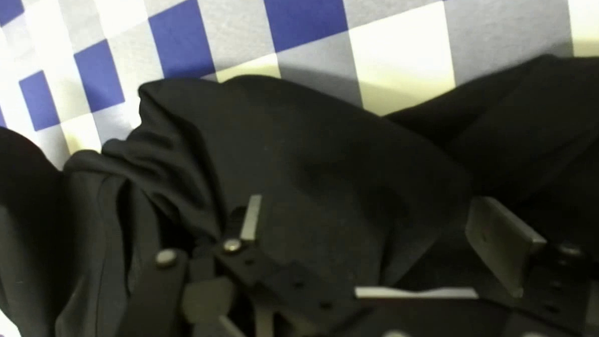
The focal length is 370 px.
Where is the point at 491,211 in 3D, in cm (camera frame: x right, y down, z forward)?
(7.4, 1.7, 14.3)

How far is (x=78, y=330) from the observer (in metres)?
0.216

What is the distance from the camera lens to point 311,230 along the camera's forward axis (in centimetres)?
17.4

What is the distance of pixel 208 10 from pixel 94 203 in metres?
0.137

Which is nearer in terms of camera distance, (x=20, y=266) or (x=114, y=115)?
(x=20, y=266)

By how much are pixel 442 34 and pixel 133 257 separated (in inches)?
7.79

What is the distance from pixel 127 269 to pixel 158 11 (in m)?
0.152

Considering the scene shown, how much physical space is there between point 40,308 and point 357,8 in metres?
0.245

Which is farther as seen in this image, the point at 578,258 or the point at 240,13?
the point at 240,13

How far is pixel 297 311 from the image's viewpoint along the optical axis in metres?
0.083

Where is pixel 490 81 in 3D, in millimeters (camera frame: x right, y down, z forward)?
(75, -34, 145)

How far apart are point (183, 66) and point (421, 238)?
0.161 metres

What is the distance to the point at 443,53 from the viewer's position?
0.154 m

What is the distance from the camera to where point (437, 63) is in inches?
6.14

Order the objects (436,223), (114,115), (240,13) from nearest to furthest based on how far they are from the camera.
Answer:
(436,223) → (240,13) → (114,115)

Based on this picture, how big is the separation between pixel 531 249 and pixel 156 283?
0.116 metres

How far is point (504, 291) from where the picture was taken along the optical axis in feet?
0.518

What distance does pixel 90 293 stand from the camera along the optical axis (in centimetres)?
22.3

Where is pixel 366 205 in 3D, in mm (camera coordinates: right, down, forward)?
(30, 16, 164)

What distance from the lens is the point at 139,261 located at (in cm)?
21.0

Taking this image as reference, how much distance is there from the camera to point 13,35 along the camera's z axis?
0.283 m

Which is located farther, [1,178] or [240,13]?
[1,178]

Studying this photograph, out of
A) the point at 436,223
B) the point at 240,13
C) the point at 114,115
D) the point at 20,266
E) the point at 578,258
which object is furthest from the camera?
the point at 114,115
